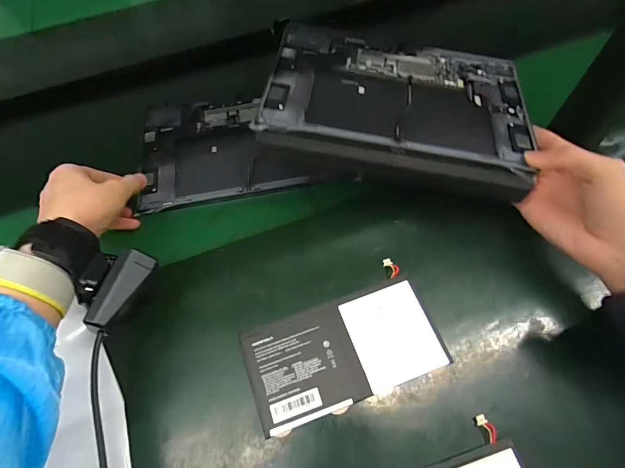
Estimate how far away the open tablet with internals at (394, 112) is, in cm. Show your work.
Endpoints: (264, 89), (535, 143)
True size ≈ 27.0 cm
Size in the image = √((535 − 264)² + (143 − 89)²) = 276 px
Focal length ≈ 370 px
Distance = focal length × true size ÷ size in the image = 370 × 27.0 ÷ 276 = 36.2 cm
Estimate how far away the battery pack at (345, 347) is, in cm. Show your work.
Endpoints: (252, 392), (431, 321)
True size ≈ 17.5 cm
Size in the image = √((431 − 252)² + (392 − 321)²) = 193 px
Distance = focal length × true size ÷ size in the image = 370 × 17.5 ÷ 193 = 33.5 cm
